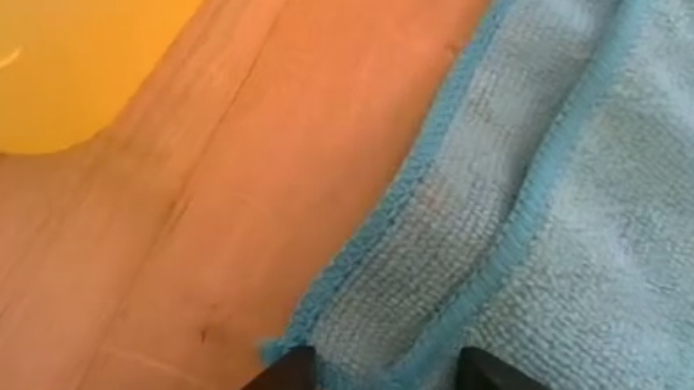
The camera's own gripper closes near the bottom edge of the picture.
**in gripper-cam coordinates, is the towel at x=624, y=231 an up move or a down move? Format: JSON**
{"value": "up"}

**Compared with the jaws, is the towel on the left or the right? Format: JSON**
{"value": "right"}

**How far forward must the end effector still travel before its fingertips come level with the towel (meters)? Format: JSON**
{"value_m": 0.029}

